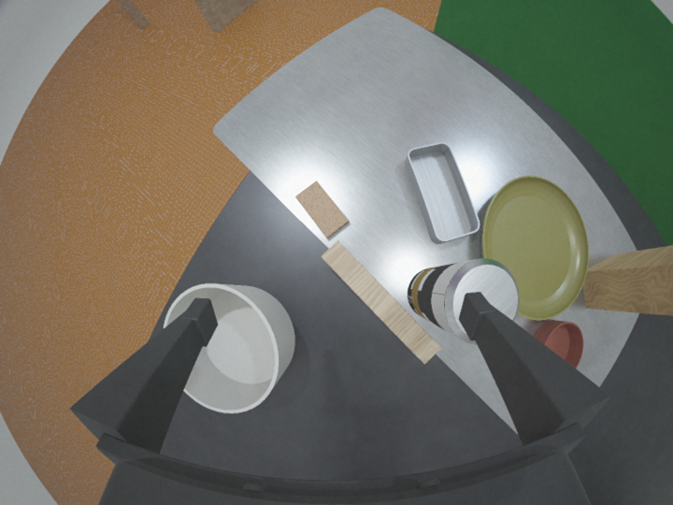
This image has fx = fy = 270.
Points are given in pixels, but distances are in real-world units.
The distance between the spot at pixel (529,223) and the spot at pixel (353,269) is 8.7 inches.
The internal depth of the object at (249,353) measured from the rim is 2.6 inches.
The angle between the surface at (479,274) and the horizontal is 0 deg.
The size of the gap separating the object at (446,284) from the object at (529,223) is 1.4 inches.
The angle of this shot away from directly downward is 7 deg.
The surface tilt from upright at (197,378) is 2 deg.
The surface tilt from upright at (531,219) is 90 deg.
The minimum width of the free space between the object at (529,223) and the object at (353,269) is 3.3 inches.
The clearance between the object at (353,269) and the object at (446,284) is 0.3 inches.
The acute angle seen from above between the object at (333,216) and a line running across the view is 53 deg.
